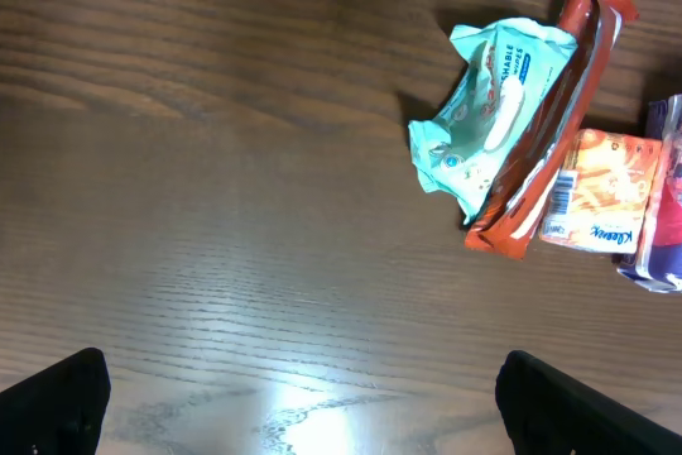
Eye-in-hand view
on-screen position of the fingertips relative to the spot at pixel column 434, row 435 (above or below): Above.
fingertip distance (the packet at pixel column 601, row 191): 9.9 in.
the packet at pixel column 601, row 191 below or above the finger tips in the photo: Above.
